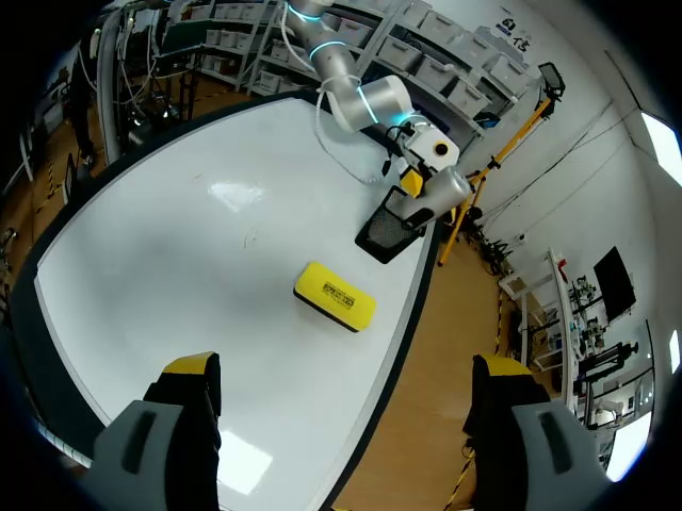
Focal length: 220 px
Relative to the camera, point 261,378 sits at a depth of 22.3 cm.
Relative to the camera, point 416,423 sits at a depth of 100.9 cm.
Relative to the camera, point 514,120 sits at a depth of 125.5 cm.
